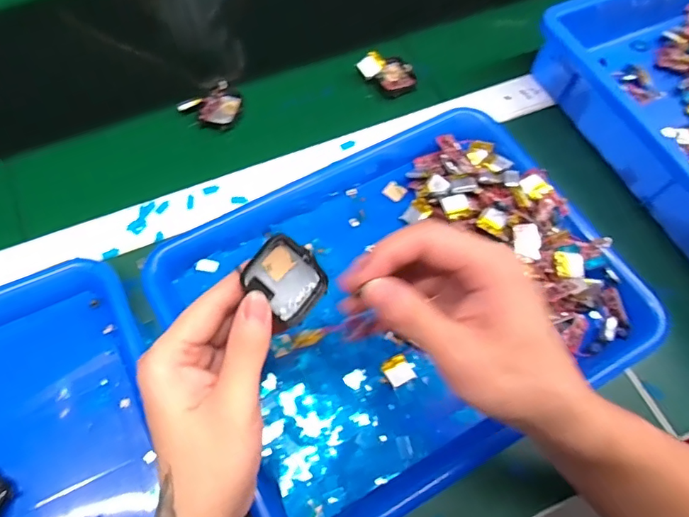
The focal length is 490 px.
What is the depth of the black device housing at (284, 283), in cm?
26.4
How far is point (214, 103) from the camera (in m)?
0.447
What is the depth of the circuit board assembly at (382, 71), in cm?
48.7
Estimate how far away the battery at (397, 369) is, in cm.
36.4
